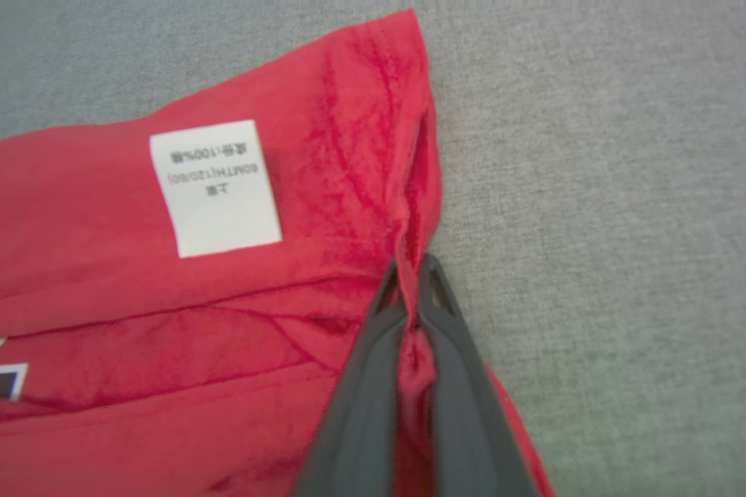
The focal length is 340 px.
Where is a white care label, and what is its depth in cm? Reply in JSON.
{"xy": [208, 163], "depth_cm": 8.3}
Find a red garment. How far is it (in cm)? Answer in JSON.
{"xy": [184, 351], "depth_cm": 9.5}
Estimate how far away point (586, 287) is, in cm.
9.1
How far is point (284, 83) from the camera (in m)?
0.110
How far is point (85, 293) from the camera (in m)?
0.095
